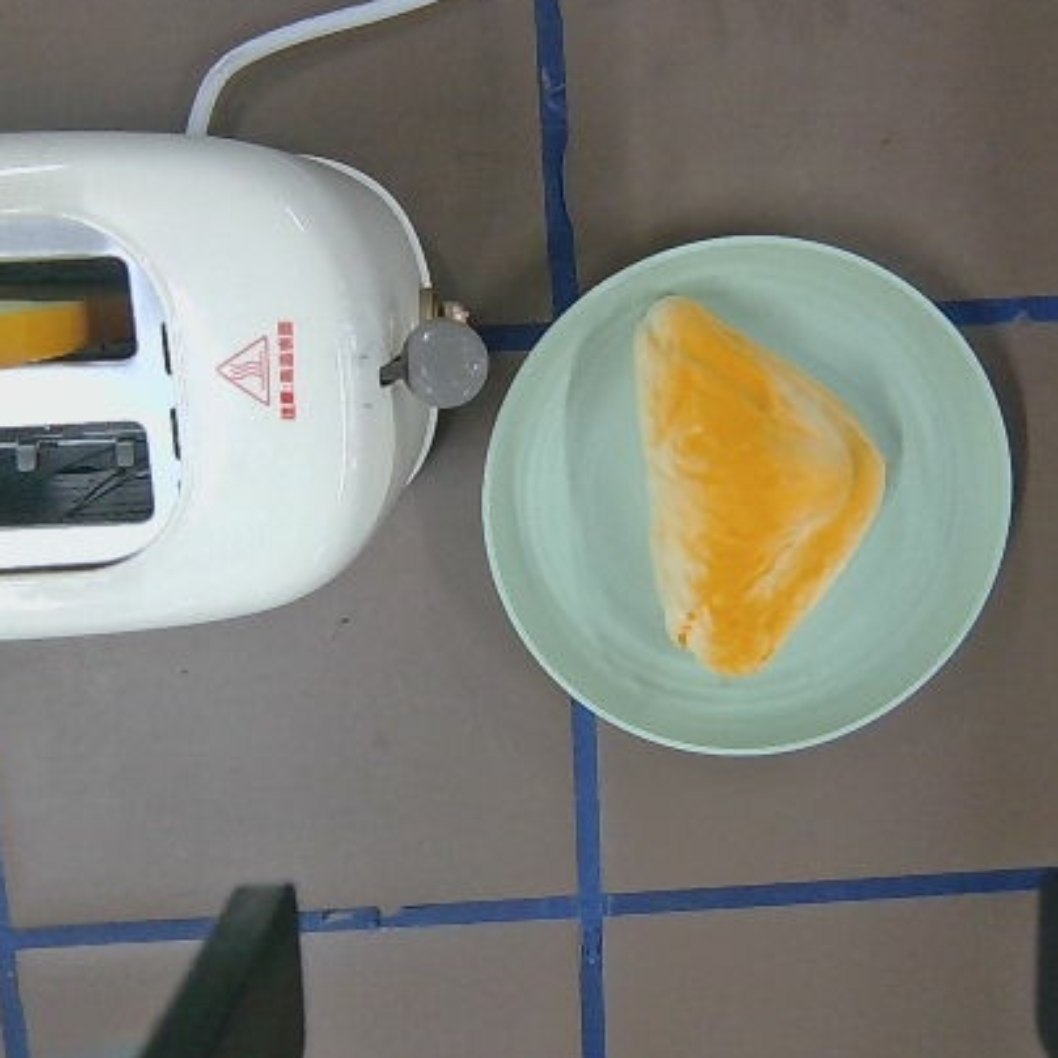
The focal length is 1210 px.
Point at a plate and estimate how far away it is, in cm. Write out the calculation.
Location: (561, 470)
Edge pixels: (483, 494), (1009, 494)
Size in pixels = 1009 - 483 = 526 px
Physical size ≈ 20.0 cm
Distance from the camera = focal length · physical size / size in pixels = 1210 · 20.0 / 526 = 46.0 cm
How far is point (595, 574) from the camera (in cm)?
47.8
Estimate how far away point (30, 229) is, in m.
0.301
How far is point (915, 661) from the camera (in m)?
0.476
